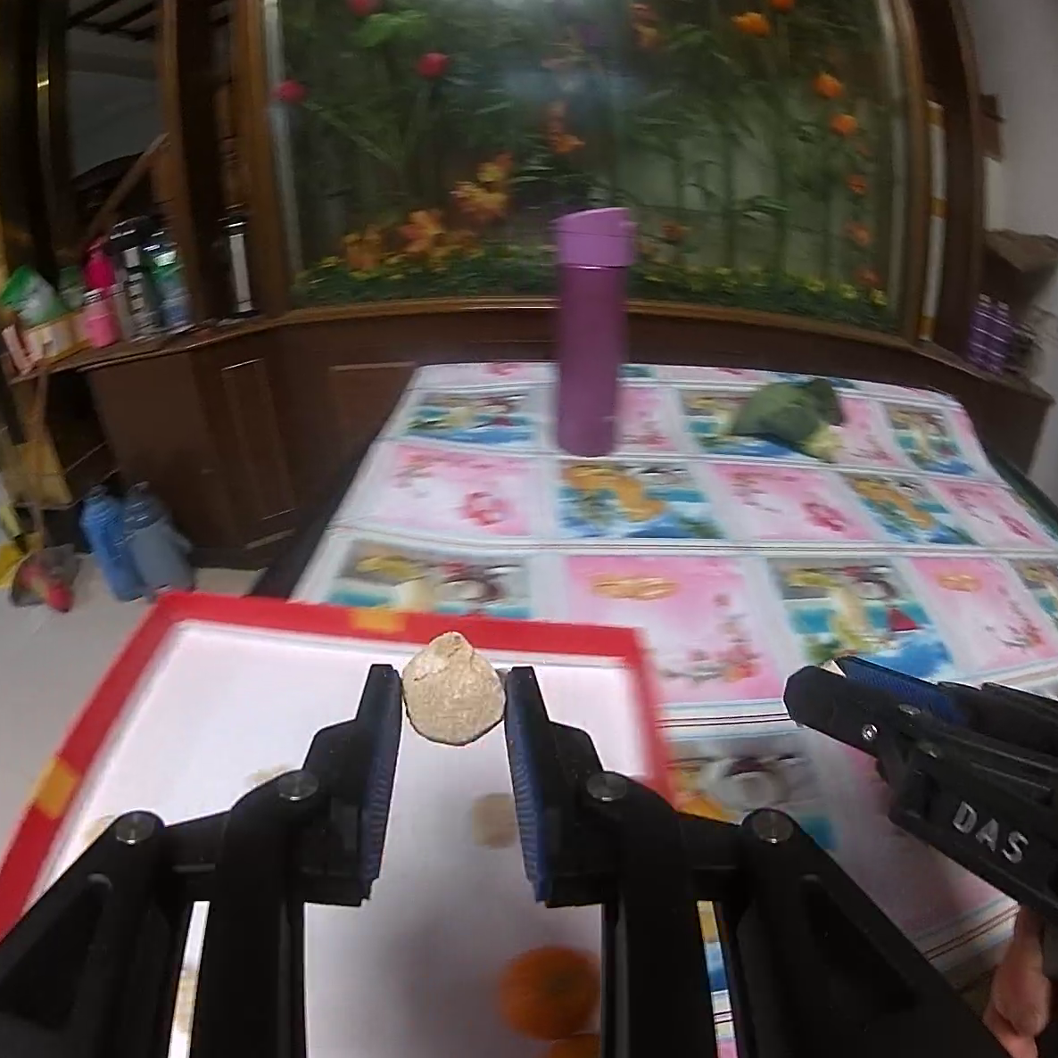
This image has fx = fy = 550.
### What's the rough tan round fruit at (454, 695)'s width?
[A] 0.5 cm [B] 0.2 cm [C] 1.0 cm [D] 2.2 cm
D

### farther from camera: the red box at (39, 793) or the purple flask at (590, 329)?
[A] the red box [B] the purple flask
B

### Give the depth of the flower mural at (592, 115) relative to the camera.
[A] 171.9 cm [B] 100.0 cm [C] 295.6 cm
B

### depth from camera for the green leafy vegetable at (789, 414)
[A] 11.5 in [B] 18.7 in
B

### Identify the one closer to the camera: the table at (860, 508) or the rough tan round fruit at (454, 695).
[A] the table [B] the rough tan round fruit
B

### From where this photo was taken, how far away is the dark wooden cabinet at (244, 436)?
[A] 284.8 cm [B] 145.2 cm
B

